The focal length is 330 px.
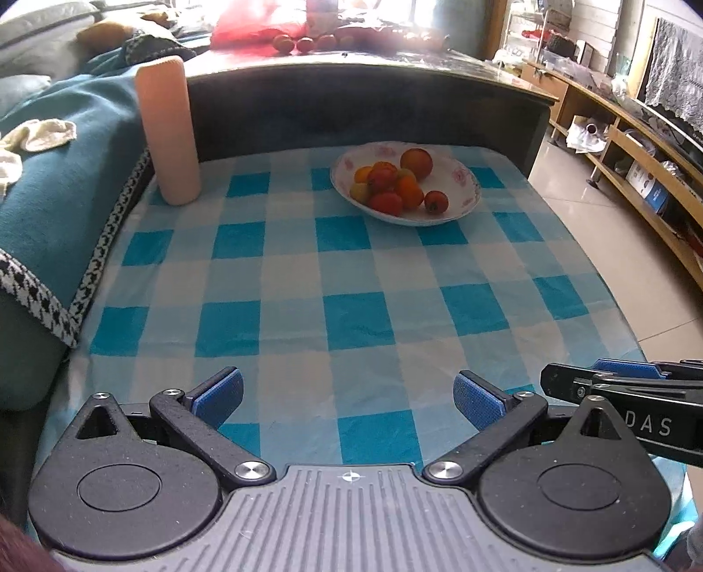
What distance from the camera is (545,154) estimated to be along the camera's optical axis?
1306 mm

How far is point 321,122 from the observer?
43.0 cm

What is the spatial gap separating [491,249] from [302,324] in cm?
22.6

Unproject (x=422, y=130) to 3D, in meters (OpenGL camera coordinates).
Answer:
(0.111, 0.261, -0.457)

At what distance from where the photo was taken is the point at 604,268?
79.0cm

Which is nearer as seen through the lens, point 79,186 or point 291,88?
point 79,186

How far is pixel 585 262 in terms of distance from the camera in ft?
1.122

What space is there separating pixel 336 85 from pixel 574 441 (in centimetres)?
46.3

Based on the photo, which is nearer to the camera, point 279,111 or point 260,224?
point 260,224

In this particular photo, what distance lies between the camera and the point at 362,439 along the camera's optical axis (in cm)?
21.9

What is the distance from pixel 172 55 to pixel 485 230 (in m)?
0.773

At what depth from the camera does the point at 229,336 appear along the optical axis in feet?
0.865

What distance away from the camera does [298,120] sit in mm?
420

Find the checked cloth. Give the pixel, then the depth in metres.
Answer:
[352, 273], 0.318 metres

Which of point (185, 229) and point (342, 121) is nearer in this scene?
point (185, 229)

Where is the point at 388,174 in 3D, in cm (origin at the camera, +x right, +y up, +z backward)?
(4.2, 13.6, -34.2)

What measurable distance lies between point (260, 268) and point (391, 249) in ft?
0.445

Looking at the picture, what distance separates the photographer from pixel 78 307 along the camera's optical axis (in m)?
0.238
